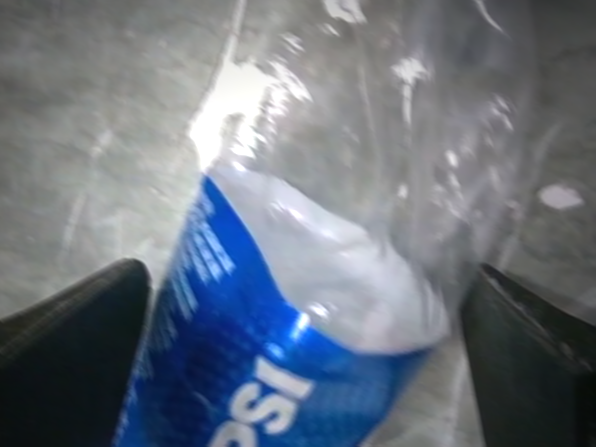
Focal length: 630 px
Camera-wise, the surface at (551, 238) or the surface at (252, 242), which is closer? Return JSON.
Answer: {"estimate": "surface at (252, 242)"}
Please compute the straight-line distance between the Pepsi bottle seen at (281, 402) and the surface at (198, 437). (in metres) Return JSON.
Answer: {"estimate_m": 0.019}
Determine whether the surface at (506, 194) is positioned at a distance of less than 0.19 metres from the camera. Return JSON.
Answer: {"estimate": true}
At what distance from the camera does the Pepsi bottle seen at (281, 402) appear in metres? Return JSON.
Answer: {"estimate_m": 0.122}
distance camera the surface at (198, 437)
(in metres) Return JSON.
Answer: {"estimate_m": 0.127}
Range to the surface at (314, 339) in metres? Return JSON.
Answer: {"estimate_m": 0.117}
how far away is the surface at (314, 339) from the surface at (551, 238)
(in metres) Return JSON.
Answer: {"estimate_m": 0.062}
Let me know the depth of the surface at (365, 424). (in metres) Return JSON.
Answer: {"estimate_m": 0.129}
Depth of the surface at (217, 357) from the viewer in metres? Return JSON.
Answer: {"estimate_m": 0.122}
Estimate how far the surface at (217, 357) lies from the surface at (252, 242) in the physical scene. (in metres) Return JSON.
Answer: {"estimate_m": 0.023}
